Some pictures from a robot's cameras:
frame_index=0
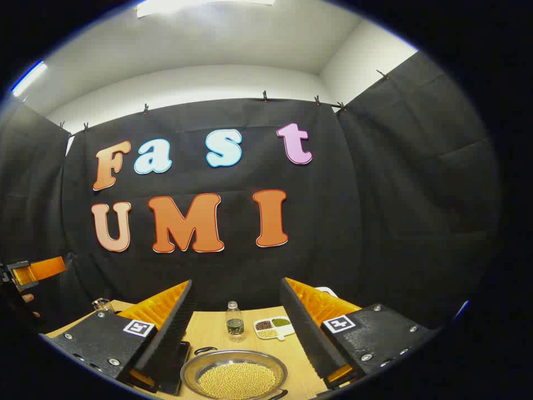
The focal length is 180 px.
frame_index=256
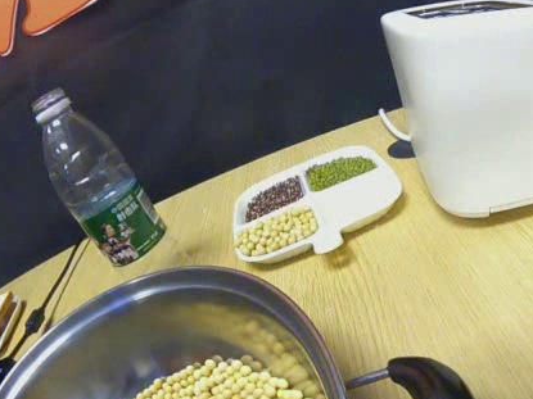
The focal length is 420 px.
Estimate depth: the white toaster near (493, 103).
~20.6 centimetres.

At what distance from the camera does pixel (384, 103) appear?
~59.9 centimetres.

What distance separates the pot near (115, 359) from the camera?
~24.9 centimetres.

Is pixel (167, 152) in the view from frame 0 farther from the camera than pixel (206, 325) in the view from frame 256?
Yep.

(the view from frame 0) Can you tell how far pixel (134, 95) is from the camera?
~87.1 centimetres.

